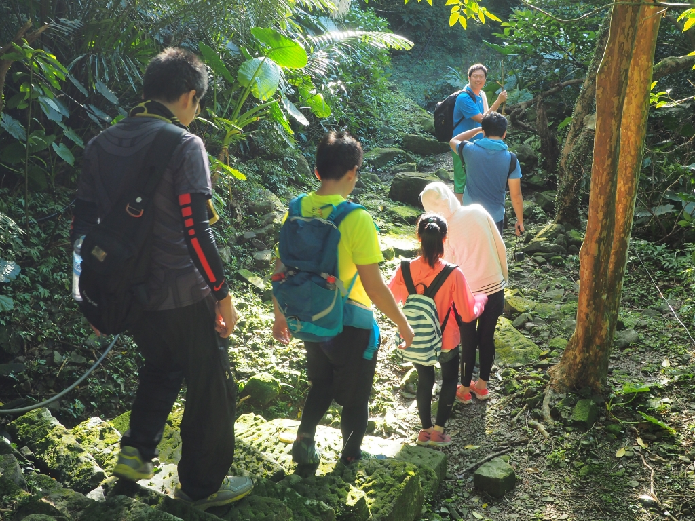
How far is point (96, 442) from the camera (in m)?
2.852
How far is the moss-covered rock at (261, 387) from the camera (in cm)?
400.8
